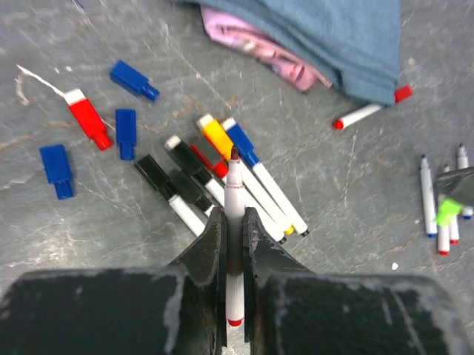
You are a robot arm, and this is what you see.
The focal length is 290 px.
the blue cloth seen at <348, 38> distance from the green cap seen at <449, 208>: 15.3 cm
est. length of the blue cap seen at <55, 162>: 3.3 cm
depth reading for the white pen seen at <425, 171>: 29.8 cm
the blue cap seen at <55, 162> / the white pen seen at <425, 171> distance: 32.9 cm
